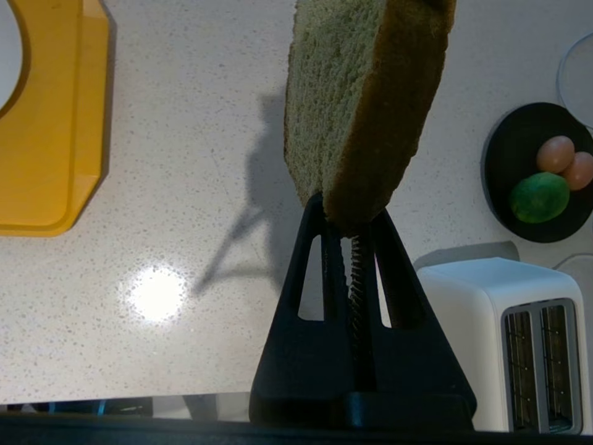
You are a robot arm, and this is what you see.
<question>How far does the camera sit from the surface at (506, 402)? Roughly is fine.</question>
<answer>roughly 386 mm</answer>
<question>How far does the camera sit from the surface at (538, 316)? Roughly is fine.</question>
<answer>roughly 397 mm</answer>
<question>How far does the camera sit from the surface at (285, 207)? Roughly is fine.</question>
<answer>roughly 502 mm</answer>
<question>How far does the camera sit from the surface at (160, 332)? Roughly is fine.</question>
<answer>roughly 469 mm</answer>
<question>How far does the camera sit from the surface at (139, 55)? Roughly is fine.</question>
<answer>roughly 464 mm</answer>
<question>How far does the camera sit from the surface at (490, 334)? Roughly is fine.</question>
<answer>roughly 385 mm</answer>
